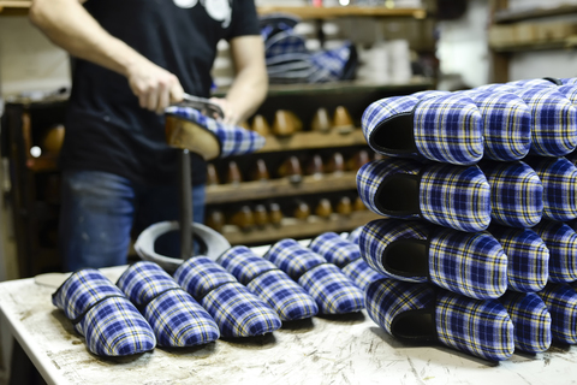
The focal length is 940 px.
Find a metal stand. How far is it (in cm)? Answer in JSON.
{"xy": [185, 206], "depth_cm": 211.0}
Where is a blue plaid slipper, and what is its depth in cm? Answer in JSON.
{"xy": [441, 318], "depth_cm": 163.8}
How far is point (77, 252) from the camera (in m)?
2.477
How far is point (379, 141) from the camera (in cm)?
164.7
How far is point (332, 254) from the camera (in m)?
1.969
